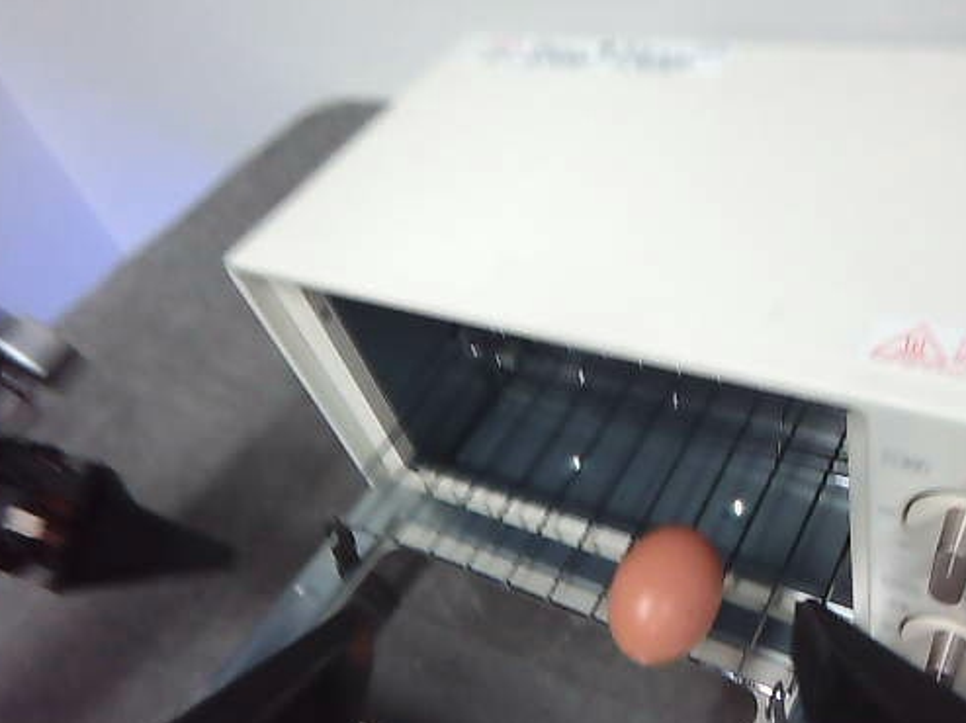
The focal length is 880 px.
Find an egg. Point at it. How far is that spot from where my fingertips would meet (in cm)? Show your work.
Where the fingertips would meet: pixel (587, 630), depth ≈ 12.3 cm
Egg: pixel (667, 583), depth ≈ 36.0 cm
Forward = object depth - fingertip depth = 36.0 - 12.3 = 23.7 cm
Right of the fingertips ≈ 3.5 cm
Down from the fingertips ≈ 3.8 cm
Total distance = sqrt(forward^2 + right^2 + down^2) = sqrt(23.7^2 + 3.5^2 + 3.8^2) = 24.3 cm
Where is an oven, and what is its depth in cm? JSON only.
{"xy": [802, 303], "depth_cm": 29.9}
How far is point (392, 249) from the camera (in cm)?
38.0
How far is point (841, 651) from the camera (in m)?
0.10
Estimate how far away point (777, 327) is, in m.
0.29
